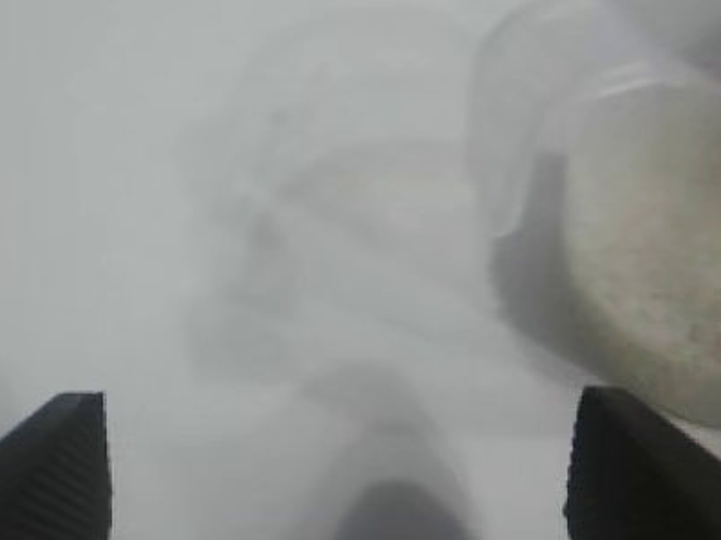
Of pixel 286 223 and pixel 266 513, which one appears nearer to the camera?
pixel 266 513

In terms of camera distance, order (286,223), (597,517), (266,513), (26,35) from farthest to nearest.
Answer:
(26,35) > (286,223) > (266,513) > (597,517)

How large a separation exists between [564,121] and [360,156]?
48mm

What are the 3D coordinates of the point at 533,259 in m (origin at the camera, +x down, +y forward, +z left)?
(-0.002, 0.195, -0.036)

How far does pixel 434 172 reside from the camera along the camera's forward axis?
21.0 cm

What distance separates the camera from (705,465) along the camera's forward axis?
0.099m

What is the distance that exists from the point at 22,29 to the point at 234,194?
3.37 inches

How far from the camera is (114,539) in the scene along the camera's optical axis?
16.6 cm

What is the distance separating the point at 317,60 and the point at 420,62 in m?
0.026

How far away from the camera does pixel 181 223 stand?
8.11 inches

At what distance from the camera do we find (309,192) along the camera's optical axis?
20.9 centimetres

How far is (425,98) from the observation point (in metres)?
0.224

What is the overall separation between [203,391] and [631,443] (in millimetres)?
98

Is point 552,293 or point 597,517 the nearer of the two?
point 597,517

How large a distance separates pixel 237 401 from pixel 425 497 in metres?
0.040

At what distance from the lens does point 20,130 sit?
225mm

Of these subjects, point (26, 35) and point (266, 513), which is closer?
point (266, 513)

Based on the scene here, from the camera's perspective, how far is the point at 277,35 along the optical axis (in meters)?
0.241

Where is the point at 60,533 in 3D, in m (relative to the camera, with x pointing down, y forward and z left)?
(0.029, 0.105, 0.033)

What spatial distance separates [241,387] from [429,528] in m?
0.045

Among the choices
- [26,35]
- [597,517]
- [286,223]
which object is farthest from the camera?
[26,35]

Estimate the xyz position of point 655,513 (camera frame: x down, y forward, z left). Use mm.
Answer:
(25, 98, -30)

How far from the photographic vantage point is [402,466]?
17.1 cm
